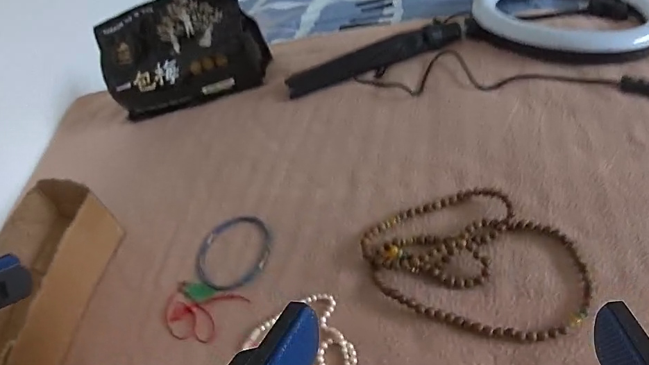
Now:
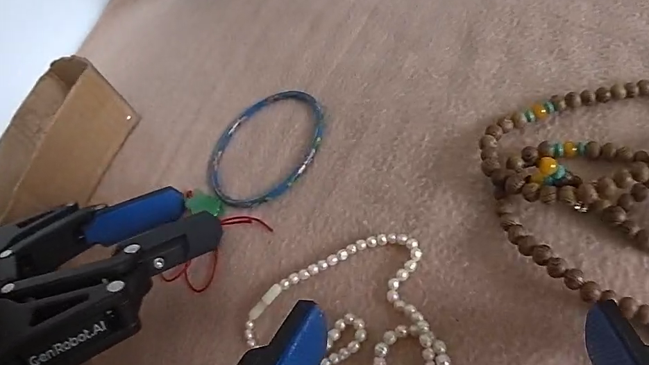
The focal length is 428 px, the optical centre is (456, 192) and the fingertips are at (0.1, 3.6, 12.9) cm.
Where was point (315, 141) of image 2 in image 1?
[267, 248]
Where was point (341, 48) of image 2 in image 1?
[275, 186]
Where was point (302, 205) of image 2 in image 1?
[265, 285]
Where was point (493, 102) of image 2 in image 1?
[368, 218]
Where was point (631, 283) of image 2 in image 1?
[444, 304]
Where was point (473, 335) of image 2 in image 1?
[366, 338]
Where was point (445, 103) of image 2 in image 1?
[341, 221]
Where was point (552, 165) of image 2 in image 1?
[396, 250]
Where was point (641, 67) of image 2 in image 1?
[454, 186]
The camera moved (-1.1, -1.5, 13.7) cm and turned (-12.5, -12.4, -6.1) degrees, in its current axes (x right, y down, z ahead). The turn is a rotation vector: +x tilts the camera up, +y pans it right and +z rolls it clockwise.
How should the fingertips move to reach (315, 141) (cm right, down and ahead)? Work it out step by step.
Match in image 1: (267, 248)
Lens distortion: too large to triangulate
Depth by eye ≈ 18.8 cm
Right of the camera ≈ -6.5 cm
Down from the camera ≈ -2.3 cm
From the fingertips = (right, down, depth) − fingertips = (-6.5, -2.3, 18.8) − (0.1, 3.6, 12.9) = (-6.6, -5.9, 5.9) cm
Between the fingers? no
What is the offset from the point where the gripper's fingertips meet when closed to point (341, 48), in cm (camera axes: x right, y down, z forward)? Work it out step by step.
Match in image 1: (275, 186)
Lens distortion: too large to triangulate
Depth by eye ≈ 22.4 cm
Right of the camera ≈ -6.4 cm
Down from the camera ≈ -8.1 cm
From the fingertips = (right, down, depth) − fingertips = (-6.4, -8.1, 22.4) − (0.1, 3.6, 12.9) = (-6.5, -11.7, 9.5) cm
Between the fingers? no
